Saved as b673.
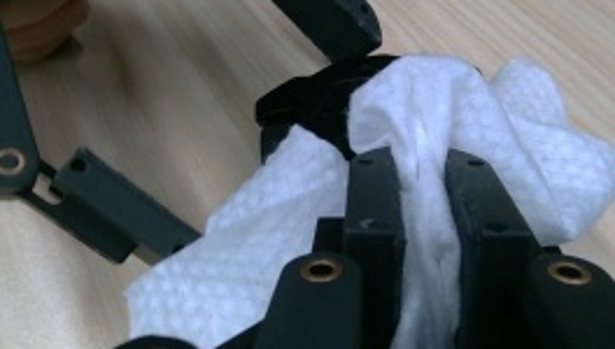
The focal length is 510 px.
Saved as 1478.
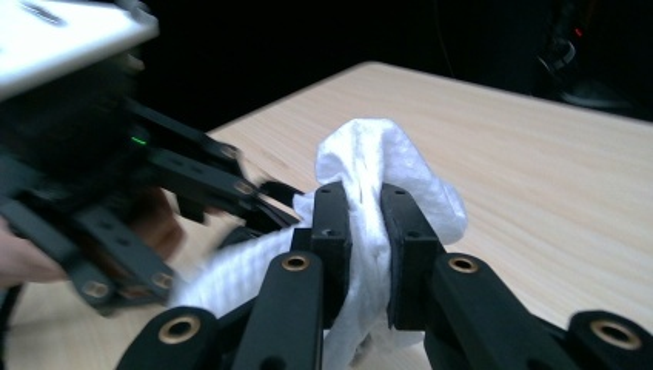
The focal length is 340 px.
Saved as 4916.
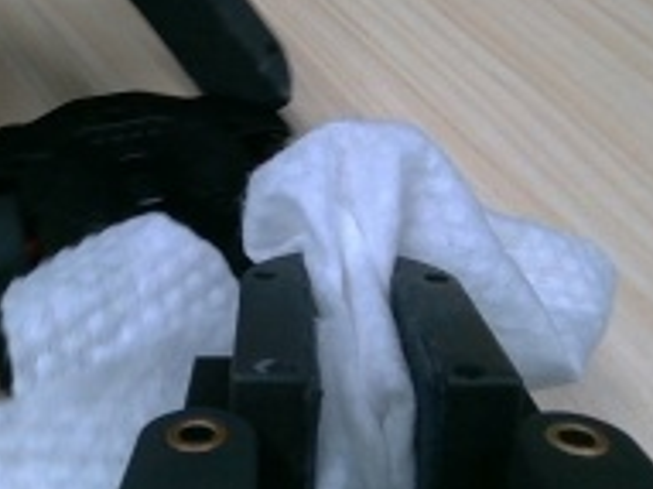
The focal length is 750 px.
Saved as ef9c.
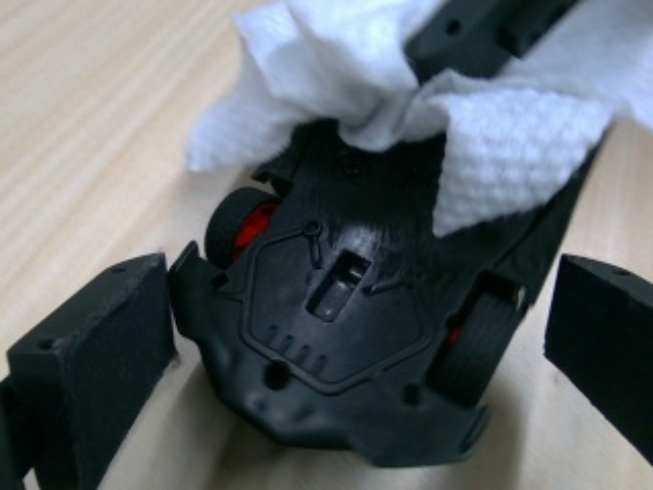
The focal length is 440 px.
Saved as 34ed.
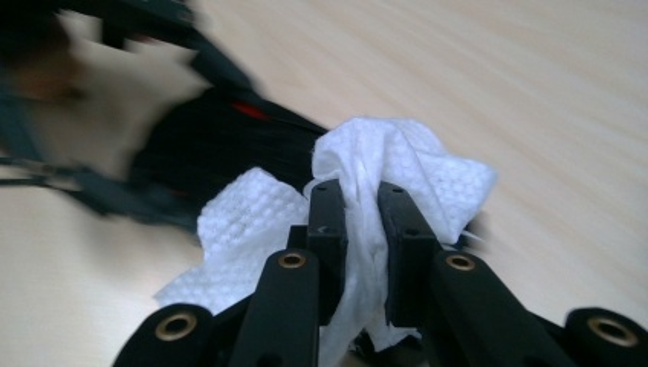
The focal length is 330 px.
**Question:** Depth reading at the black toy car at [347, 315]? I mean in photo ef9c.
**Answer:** 0.077 m

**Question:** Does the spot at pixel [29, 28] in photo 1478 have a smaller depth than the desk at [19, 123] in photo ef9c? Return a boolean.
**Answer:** true

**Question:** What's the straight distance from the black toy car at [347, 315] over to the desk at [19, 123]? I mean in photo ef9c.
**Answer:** 0.134 m

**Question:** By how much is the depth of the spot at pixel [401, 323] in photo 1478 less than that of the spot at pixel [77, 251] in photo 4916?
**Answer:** 0.028 m

